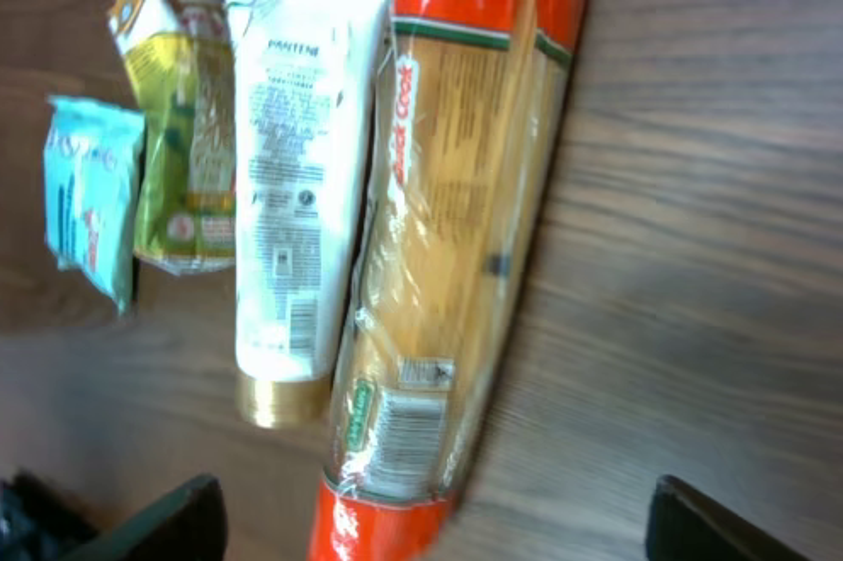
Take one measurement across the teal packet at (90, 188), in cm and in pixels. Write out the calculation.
True size ≈ 10.9 cm
Opposite edges: (84, 273), (97, 102)
Apparent size = √((97 - 84)² + (273 - 102)²) = 171 px
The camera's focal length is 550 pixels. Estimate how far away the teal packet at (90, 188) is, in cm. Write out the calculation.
Distance from the camera = focal length · true size / apparent size = 550 · 10.9 / 171 = 35.1 cm
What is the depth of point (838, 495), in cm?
19.1
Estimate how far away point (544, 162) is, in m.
0.207
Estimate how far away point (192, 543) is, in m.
0.083
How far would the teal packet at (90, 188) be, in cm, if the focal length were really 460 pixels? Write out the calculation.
Distance from the camera = focal length · true size / apparent size = 460 · 10.9 / 171 = 29.3 cm
